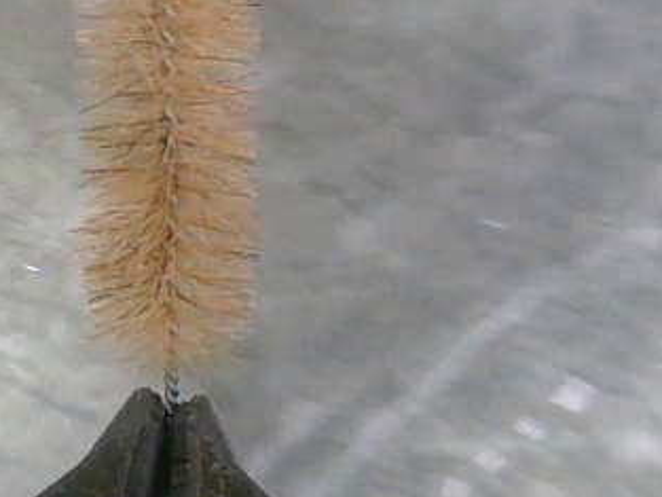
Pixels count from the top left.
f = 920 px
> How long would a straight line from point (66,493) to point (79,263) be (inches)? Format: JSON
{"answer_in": 2.9}
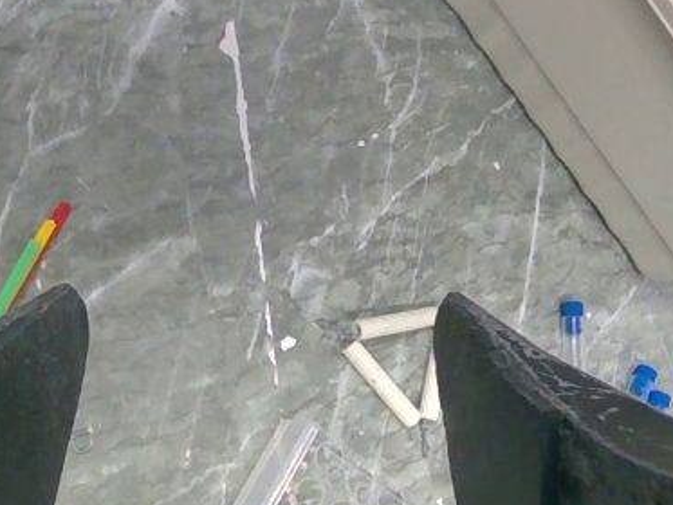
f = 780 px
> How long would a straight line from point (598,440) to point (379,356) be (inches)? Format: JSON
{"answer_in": 13.5}
